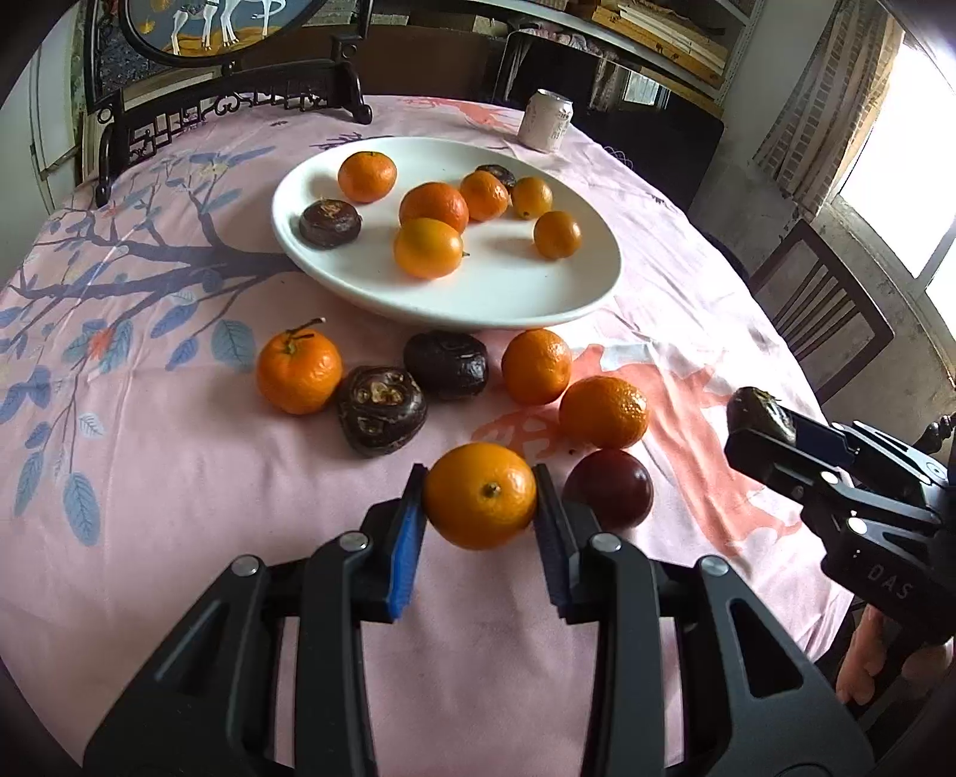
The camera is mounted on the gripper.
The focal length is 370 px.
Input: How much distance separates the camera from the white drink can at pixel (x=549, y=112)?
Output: Approximately 15.8 in.
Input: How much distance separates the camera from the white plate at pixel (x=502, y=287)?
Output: Approximately 9.2 in.
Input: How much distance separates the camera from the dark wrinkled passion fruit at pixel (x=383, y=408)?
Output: Approximately 5.9 in.
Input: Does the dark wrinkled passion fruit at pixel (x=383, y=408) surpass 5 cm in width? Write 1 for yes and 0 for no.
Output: 0
